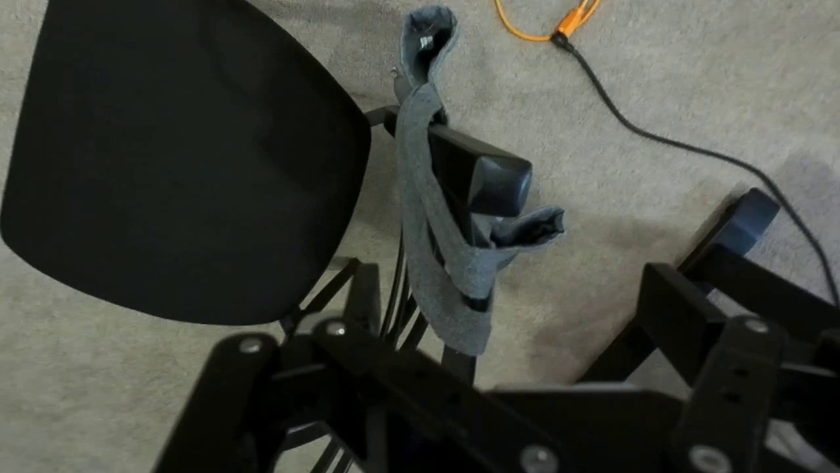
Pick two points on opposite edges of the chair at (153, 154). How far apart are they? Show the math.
True size ≈ 43.9 cm
Opposite edges: (15, 139), (362, 177)
Size in the image = √((362 − 15)² + (177 − 139)²) = 349 px
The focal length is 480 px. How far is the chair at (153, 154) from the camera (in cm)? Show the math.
Depth = focal length × true size ÷ size in the image = 480 × 43.9 ÷ 349 = 60.4 cm
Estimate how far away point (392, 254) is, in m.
1.15
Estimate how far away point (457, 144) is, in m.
0.23
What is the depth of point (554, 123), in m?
1.04
